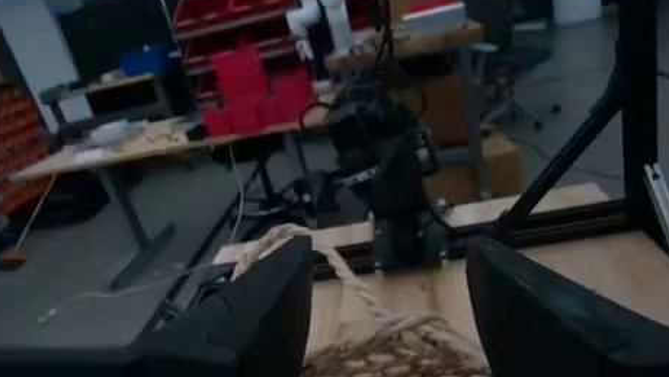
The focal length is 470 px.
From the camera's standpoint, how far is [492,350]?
0.302 ft

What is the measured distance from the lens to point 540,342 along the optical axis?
2.89 inches

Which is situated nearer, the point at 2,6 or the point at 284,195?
the point at 284,195

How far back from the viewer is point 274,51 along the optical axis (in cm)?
444.6

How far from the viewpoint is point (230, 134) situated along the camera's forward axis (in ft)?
7.799

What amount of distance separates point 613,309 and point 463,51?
2532 millimetres

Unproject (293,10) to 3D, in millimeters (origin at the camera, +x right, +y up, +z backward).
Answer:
(-214, 927, -2444)

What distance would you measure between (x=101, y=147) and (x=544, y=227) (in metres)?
2.750

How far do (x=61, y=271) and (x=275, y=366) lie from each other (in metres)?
3.926

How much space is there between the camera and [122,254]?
135.72 inches

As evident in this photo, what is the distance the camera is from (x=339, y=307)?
0.732m

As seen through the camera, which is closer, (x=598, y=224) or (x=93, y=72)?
(x=598, y=224)

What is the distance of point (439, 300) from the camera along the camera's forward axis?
2.252 ft

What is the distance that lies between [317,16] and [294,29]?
5.76 inches

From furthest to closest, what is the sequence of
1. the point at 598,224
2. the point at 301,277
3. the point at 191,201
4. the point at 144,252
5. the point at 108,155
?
the point at 191,201 > the point at 144,252 > the point at 108,155 > the point at 598,224 > the point at 301,277

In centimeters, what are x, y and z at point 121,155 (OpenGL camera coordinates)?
(-117.2, 18.7, -263.7)

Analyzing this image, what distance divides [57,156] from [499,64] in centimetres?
304.7

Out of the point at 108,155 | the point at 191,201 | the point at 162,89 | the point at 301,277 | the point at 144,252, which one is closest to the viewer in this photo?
the point at 301,277

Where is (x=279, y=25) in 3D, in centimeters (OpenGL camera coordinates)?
(-52.1, 157.1, -452.2)

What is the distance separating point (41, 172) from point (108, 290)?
2.651ft

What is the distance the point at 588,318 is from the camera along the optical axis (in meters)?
0.066

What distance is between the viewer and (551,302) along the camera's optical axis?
0.235 feet
